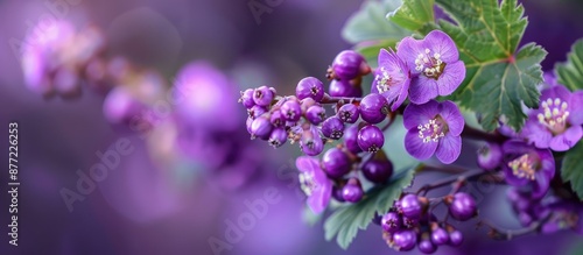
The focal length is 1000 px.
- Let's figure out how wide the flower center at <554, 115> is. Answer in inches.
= 0.4
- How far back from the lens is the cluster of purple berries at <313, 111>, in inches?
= 10.3
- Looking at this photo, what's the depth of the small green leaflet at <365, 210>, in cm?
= 30.3
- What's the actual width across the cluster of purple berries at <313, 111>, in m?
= 0.025
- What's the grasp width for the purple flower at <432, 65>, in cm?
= 1.7
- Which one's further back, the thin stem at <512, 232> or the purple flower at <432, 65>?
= thin stem
